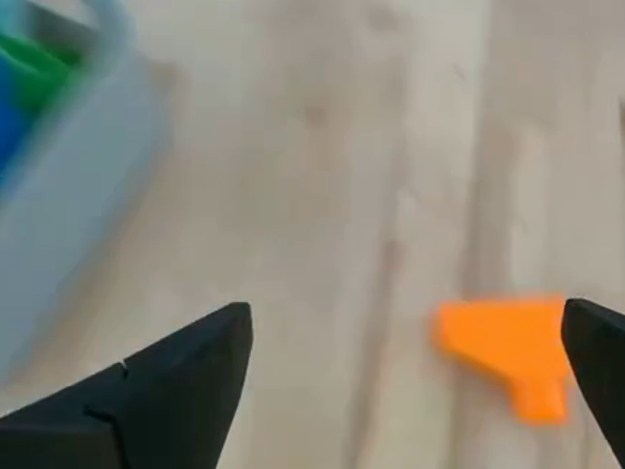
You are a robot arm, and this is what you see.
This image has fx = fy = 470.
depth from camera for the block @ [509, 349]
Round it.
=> 23 cm
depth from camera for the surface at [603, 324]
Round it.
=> 8 cm
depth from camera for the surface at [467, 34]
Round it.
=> 32 cm
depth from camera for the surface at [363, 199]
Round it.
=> 28 cm
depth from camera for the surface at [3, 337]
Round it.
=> 22 cm
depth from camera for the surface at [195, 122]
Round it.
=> 30 cm
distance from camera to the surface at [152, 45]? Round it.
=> 32 cm
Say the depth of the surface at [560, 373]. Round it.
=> 23 cm
